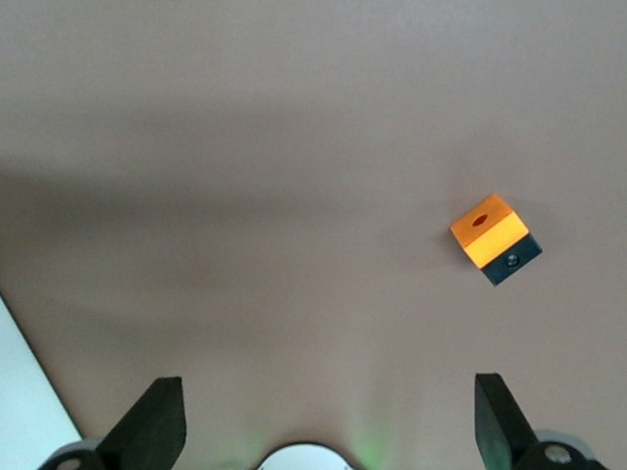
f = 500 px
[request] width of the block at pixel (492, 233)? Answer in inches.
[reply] I'd estimate 2.8 inches.
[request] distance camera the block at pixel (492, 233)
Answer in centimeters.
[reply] Maybe 56.7 centimeters.
